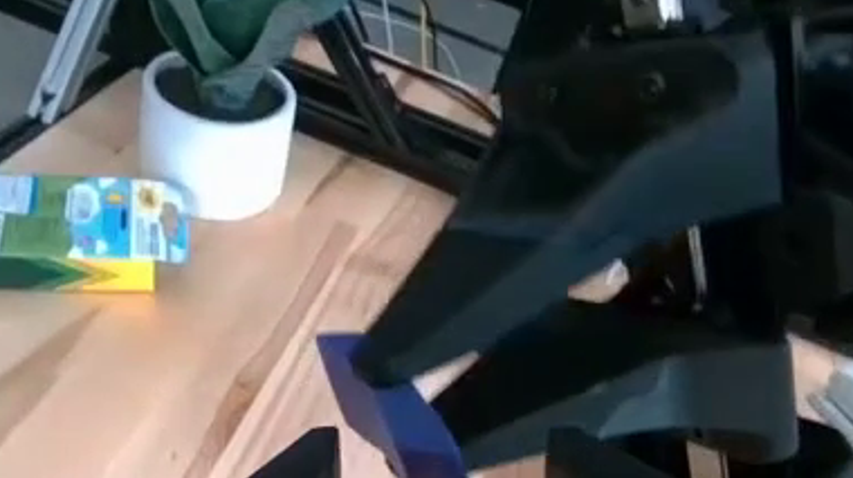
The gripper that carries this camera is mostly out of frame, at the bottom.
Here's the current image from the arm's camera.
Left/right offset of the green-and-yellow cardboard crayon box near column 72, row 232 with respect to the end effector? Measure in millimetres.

Left 186 millimetres.

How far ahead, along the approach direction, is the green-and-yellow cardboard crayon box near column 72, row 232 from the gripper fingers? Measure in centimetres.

30.1 centimetres.

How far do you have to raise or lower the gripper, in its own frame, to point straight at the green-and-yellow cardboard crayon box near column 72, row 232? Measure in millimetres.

Down 34 millimetres.

